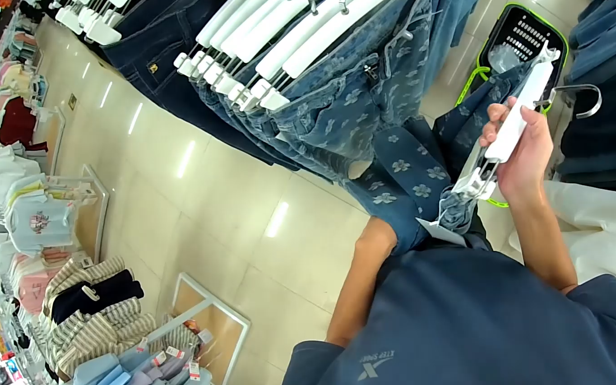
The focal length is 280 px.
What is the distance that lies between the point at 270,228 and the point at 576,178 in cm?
176.6

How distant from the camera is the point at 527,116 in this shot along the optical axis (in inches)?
8.74

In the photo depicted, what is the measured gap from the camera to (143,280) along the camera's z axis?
6.618 ft

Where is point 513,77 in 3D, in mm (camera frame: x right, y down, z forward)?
(362, -216, 370)

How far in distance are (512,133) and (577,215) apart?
80.1 cm

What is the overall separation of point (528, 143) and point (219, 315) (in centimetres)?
189.1

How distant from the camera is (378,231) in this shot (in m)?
0.409

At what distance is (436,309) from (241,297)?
1.669 m

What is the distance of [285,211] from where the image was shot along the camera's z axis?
5.124 feet

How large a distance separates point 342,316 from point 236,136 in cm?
42.8

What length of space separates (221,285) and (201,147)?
0.922 metres

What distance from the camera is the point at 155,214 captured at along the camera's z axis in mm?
1981

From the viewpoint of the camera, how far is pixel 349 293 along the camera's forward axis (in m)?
0.431

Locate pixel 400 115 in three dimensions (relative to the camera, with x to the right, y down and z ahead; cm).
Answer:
(36.9, -31.4, 105.0)

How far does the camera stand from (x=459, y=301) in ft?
0.842

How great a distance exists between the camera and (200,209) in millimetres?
1826

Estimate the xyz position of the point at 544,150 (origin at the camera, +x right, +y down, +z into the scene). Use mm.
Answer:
(245, -45, 211)

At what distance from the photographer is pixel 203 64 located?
13.04 inches
